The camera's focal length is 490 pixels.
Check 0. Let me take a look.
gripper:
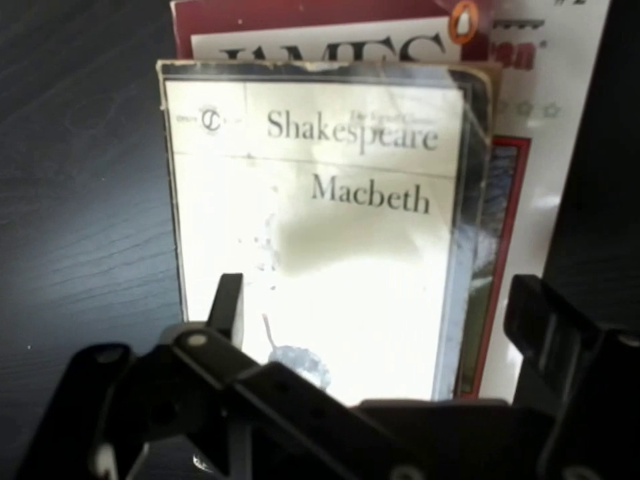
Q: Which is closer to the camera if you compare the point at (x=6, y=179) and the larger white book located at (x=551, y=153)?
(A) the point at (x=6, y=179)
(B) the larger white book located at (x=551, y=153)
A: (B)
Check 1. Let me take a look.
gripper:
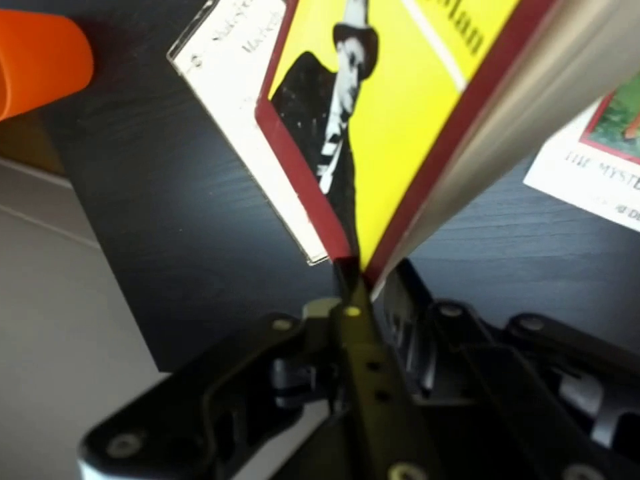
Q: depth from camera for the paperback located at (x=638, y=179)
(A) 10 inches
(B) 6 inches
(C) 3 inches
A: (A)
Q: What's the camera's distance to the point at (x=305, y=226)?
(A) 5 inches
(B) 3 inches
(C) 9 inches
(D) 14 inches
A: (D)
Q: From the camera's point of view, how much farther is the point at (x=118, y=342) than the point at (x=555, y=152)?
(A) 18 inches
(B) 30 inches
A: (A)
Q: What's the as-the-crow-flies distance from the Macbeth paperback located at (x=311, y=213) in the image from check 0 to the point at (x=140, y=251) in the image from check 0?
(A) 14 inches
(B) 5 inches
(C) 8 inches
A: (B)
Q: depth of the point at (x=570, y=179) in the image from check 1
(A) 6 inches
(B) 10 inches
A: (B)
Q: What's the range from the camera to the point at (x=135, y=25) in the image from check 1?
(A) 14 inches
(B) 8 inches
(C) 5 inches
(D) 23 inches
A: (A)
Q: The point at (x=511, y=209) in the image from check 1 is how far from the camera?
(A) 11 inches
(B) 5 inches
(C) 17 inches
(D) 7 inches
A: (A)
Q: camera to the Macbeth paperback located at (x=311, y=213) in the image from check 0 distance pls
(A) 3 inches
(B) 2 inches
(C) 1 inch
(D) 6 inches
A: (D)
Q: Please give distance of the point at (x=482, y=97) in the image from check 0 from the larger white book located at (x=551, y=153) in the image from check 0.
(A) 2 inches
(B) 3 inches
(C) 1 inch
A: (A)
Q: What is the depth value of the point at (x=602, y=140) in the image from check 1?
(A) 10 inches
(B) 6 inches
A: (A)
